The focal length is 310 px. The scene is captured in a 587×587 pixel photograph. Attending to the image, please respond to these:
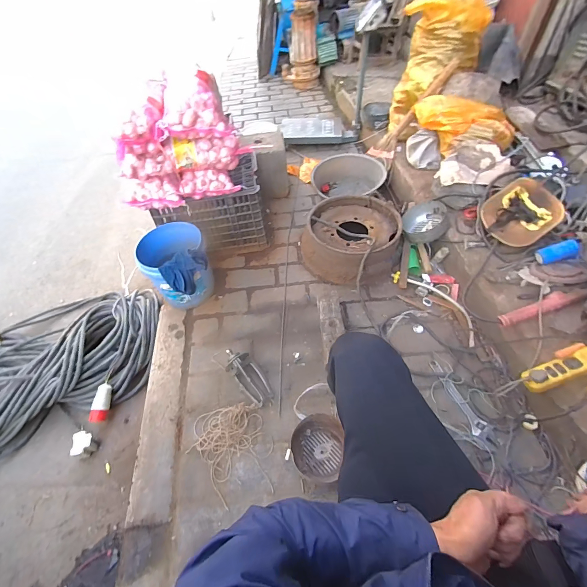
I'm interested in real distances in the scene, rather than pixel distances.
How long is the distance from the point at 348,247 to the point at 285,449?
0.81 m

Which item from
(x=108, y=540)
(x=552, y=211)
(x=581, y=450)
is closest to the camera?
(x=581, y=450)

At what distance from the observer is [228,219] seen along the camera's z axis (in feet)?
4.53

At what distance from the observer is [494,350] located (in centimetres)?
112.5

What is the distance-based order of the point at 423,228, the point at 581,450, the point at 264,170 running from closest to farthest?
the point at 581,450 < the point at 423,228 < the point at 264,170

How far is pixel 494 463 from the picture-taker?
35.59 inches

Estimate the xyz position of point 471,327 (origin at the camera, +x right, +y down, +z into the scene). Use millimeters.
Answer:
(639, 122, 1175)

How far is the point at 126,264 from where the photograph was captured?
165.7 centimetres

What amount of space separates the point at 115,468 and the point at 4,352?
83.0 cm

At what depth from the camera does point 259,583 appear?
0.29 meters

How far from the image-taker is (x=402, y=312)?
4.081ft

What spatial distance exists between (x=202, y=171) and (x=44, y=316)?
1.20 m

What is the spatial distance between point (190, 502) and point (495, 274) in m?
1.22

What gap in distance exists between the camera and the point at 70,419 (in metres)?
1.27

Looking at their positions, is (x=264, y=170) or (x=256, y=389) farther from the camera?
(x=264, y=170)

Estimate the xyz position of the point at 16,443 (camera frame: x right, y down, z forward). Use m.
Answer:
(-1.120, 0.601, 1.196)

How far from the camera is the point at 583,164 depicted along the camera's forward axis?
4.215 feet

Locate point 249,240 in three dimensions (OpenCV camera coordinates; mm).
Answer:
(-217, -255, 1493)

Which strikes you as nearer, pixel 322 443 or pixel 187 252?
pixel 322 443

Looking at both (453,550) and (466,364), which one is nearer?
(453,550)

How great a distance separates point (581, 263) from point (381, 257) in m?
0.61

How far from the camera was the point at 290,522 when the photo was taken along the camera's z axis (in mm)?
403

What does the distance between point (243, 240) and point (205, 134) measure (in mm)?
496
